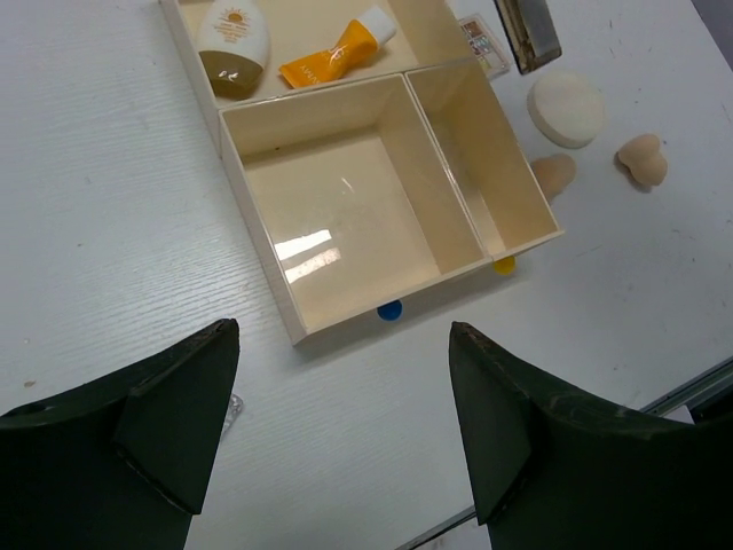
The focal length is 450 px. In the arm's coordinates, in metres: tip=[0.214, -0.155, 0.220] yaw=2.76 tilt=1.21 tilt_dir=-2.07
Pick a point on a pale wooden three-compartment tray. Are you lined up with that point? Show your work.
Pale wooden three-compartment tray: at (383, 182)
Where the gripper would land if lowered straight down: (273, 380)
Offset right in the picture ~ 0.086 m
Offset up in the picture ~ 0.175 m
Picture right, in the arm's axes = (cos(yaw), sin(yaw)) = (cos(2.76), sin(2.76)) = (-0.928, 0.372)
Picture up, in the arm's axes = (-sin(yaw), cos(yaw)) = (-0.372, -0.928)
Move = offset right * picture right + offset up * picture up = 0.086 * (-0.928, 0.372) + 0.175 * (-0.372, -0.928) = (-0.145, -0.130) m
Target = tip + move = (0.214, -0.155) + (-0.145, -0.130) = (0.069, -0.285) m
Length of the move = sqrt((-0.145)**2 + (-0.130)**2) = 0.195 m
Lined up (within 0.02 m)? 0.195 >= 0.02, so no
